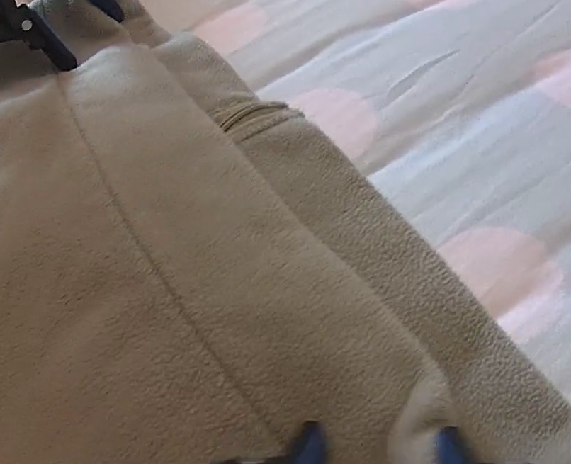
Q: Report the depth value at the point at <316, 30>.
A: 39.1 centimeters.
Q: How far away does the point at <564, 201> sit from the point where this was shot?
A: 26.5 centimeters.
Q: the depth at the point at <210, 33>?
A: 42.0 centimeters.
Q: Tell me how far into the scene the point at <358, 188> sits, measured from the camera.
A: 23.6 centimeters.
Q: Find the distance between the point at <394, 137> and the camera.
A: 31.4 centimeters.
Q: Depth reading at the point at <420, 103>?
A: 32.7 centimeters.
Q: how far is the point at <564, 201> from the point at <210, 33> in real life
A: 30.5 centimeters.
